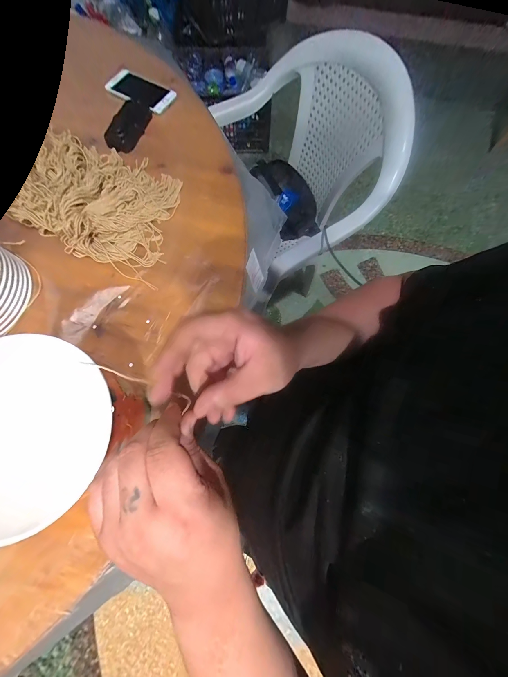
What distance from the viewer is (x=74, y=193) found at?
365 mm

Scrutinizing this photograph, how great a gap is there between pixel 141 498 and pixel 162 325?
250mm

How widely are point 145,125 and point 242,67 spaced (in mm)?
1001

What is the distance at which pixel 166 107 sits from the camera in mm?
466

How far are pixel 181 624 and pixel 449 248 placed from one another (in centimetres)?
174.1

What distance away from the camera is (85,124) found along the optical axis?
0.45m

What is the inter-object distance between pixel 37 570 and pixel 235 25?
173.2 cm

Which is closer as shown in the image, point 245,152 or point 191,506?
point 191,506

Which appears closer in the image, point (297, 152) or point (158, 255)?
point (158, 255)

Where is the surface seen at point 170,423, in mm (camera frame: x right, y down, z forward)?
(-63, 65, 189)

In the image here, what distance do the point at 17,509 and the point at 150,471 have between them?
125 millimetres

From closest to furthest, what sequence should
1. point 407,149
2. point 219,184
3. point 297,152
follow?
point 219,184, point 407,149, point 297,152

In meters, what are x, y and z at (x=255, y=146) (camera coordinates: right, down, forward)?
(0.005, -1.003, 1.296)

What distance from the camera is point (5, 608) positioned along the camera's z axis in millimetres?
276

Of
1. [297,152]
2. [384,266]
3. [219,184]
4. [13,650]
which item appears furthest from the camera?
[384,266]

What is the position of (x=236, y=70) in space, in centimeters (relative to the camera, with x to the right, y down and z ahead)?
(-7.6, -116.7, 108.0)

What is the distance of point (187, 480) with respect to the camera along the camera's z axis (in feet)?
0.54

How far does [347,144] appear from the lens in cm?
64.5

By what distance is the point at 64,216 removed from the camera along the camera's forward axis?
1.183 feet

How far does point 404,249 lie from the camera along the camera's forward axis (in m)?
1.35

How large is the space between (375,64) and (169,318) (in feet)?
2.00

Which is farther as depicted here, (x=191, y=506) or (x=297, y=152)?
(x=297, y=152)

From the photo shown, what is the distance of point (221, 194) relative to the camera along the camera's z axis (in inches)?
16.81
